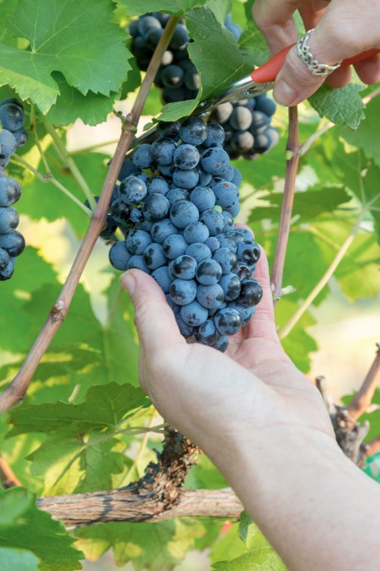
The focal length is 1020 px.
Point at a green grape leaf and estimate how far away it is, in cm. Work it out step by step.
Location: (83, 413)
Opposite edges: (10, 422), (148, 400)
Span in pixels = √((148 - 10)² + (422 - 400)²) = 140 px
Real span ≈ 8.8 cm
Distance = focal length · real span / span in pixels = 1020 · 8.8 / 140 = 64.1 cm
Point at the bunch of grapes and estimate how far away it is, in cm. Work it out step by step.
Location: (189, 229)
Opposite edges: (159, 126), (221, 350)
Span in pixels = √((221 - 159)² + (350 - 126)²) = 232 px
Real span ≈ 12.7 cm
Distance = focal length · real span / span in pixels = 1020 · 12.7 / 232 = 55.8 cm
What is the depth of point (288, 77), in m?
0.588
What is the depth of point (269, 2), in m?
0.615
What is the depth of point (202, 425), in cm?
53.6
